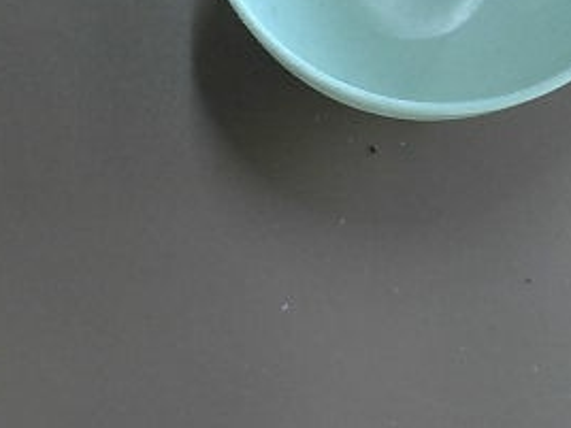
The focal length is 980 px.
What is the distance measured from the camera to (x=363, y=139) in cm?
32.6

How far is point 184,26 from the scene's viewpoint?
0.332m

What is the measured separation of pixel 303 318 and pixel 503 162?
0.270 feet

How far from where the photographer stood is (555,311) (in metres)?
0.317

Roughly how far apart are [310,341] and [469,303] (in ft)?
0.173

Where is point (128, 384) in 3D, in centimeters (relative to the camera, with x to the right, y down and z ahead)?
(-5.0, 5.5, 31.2)

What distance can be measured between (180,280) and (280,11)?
89 millimetres

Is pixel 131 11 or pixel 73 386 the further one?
pixel 131 11

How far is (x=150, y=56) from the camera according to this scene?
1.084 feet

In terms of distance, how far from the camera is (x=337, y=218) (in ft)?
1.056

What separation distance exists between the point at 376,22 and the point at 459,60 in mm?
30

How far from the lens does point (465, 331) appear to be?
1.037 feet

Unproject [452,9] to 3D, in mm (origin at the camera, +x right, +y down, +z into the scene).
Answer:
(53, -64, 323)

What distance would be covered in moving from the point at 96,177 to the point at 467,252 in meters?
0.123

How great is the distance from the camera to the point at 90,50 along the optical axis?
0.331m

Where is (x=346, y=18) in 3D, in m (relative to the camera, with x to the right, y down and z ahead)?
(0.019, -0.062, 0.321)

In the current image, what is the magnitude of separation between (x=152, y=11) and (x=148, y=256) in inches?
3.22

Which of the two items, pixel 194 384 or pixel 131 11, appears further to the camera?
pixel 131 11

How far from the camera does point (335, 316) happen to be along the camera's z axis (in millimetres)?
316

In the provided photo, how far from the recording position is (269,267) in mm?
319
